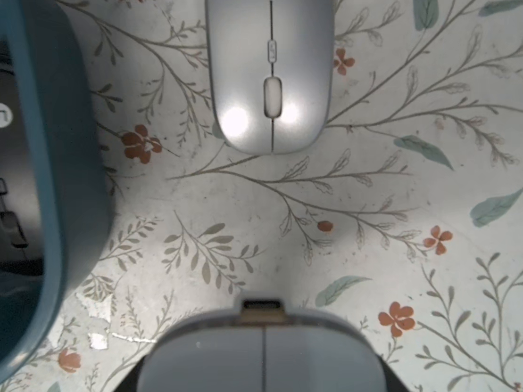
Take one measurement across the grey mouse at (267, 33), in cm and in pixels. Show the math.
Actual size: about 5.5 cm
Edges: (208, 34), (333, 32)
Apparent size = sqrt((333 - 208)^2 + (34 - 32)^2) = 125 px
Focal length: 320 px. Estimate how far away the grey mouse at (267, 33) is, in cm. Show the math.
Depth = focal length * actual size / apparent size = 320 * 5.5 / 125 = 14.1 cm
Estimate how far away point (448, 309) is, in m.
0.177
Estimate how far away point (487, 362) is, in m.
0.180
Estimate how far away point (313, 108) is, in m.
0.145
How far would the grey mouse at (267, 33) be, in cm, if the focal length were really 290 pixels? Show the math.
Depth = focal length * actual size / apparent size = 290 * 5.5 / 125 = 12.8 cm
